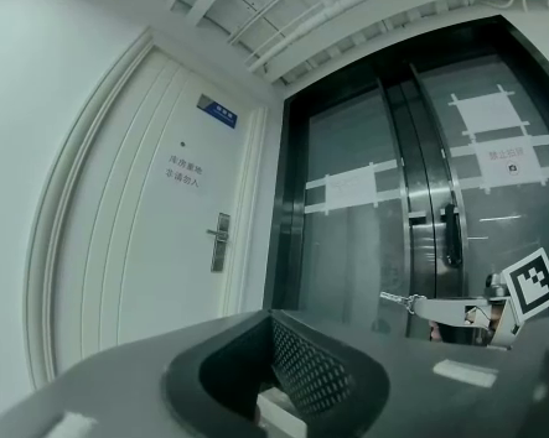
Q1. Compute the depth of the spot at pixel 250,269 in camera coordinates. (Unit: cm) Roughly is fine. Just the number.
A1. 112

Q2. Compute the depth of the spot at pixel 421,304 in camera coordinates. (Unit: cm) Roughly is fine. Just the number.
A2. 20

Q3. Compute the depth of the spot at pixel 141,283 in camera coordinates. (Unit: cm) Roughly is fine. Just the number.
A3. 72

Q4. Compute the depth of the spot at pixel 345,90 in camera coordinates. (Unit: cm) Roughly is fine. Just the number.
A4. 128

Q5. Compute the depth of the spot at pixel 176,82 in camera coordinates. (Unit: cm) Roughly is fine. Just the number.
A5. 90

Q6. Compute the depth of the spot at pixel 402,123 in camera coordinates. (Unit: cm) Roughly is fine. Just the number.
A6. 92

